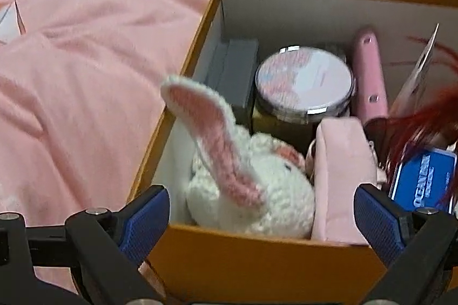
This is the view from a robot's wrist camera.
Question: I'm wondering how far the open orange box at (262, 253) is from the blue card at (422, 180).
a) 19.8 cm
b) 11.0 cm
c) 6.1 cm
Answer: b

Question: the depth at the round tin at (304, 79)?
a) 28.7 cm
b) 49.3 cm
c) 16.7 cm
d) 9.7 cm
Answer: a

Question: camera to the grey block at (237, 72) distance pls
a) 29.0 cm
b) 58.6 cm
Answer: a

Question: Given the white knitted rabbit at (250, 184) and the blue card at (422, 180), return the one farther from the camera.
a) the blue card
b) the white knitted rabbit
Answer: a

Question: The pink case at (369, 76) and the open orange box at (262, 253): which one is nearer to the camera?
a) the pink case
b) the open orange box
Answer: b

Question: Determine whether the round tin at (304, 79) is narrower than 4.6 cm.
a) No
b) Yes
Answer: a

